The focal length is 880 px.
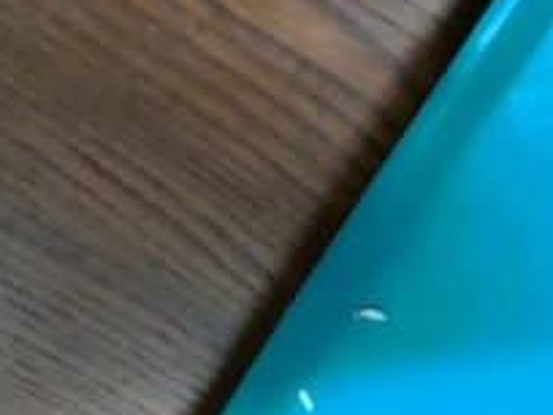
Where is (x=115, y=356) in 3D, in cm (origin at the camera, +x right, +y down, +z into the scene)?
(-3.6, 3.4, 20.8)

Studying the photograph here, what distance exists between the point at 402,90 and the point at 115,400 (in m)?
0.10

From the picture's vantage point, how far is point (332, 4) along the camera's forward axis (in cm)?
18.4

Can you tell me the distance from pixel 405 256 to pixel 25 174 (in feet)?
0.27

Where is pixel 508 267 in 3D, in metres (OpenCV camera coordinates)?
(0.053, 0.014, 0.197)

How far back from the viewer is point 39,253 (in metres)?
0.20

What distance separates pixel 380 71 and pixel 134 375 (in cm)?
9.0

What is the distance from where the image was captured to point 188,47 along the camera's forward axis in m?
0.19

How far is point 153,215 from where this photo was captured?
198 mm

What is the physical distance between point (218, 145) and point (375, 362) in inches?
2.43

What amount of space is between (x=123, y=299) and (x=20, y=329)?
0.078 ft

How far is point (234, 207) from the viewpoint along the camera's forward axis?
19.8 centimetres

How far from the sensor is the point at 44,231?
20.0 centimetres

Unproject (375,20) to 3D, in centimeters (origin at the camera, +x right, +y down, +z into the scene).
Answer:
(2.1, -3.9, 18.5)

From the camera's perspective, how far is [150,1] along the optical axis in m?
0.18

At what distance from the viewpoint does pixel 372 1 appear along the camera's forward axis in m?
0.18

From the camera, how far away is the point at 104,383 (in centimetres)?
21.0
